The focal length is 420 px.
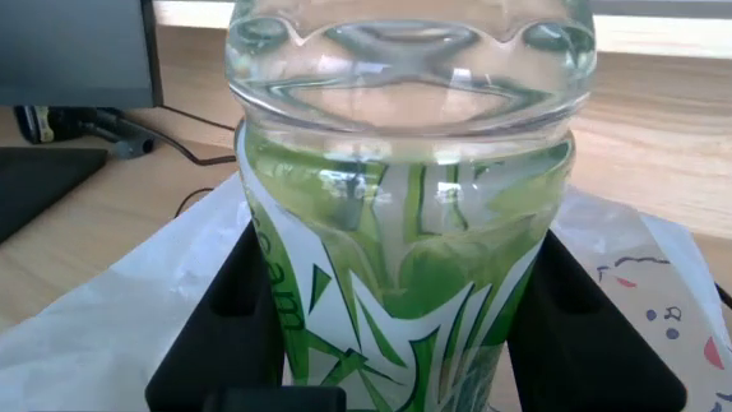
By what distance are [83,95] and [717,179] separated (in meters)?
0.52

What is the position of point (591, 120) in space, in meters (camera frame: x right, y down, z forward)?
(0.188, -0.072, 0.350)

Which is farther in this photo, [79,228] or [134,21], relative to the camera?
[79,228]

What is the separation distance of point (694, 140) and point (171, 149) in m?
0.53

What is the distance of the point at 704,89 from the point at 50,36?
0.50 m

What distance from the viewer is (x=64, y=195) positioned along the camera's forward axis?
415mm

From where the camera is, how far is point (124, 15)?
0.31 m

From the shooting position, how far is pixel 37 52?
32.8 cm

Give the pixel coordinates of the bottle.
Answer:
[409,232]

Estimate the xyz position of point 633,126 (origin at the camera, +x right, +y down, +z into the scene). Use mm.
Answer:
(218, -65, 341)

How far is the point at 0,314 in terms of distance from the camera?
0.29m

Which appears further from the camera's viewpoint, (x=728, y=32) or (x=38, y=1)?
(x=38, y=1)

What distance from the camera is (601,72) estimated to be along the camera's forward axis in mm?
329

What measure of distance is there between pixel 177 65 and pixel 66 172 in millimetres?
166

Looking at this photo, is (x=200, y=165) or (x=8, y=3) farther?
(x=200, y=165)

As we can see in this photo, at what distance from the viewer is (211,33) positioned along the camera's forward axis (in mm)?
433

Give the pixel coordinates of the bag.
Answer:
(119, 323)

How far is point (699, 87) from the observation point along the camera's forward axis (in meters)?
0.31

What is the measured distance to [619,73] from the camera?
1.066ft
